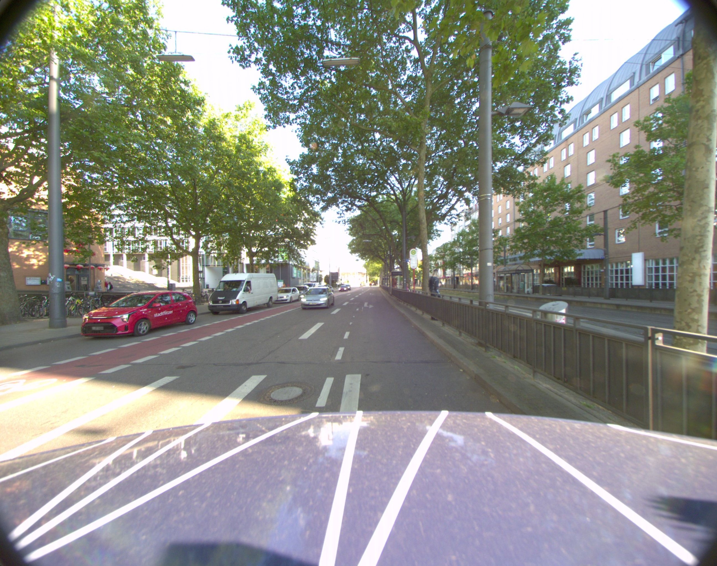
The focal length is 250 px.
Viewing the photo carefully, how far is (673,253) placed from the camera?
24.3 m

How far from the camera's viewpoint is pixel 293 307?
1953 cm

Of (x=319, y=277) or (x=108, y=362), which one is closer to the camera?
(x=108, y=362)

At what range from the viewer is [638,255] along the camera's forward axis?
27.2 metres

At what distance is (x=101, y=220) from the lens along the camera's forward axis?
66.3 ft

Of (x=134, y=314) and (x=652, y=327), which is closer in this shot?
(x=134, y=314)

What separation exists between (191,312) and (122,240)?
15318 mm

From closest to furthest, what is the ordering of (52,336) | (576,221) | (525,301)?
(52,336) < (525,301) < (576,221)

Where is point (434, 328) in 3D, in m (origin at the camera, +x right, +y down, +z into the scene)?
(2.44, 1.39, 8.17)

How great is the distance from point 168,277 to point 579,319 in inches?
2936

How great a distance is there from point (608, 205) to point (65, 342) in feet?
155

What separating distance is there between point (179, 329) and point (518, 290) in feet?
103

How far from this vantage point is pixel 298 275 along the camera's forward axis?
66092mm

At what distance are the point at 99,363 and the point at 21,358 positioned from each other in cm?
276

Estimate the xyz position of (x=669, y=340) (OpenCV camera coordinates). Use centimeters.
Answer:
(877, 154, 712)

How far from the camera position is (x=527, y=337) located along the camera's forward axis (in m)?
3.55

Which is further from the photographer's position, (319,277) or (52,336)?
(319,277)

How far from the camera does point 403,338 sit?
7439 mm

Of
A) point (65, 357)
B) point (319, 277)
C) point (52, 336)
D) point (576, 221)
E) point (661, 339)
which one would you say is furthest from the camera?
point (319, 277)

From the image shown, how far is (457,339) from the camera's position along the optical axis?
656 centimetres

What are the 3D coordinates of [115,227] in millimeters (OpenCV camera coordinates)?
(-18171, -4316, 18703)

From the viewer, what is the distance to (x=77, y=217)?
12261 mm

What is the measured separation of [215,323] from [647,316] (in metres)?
20.2
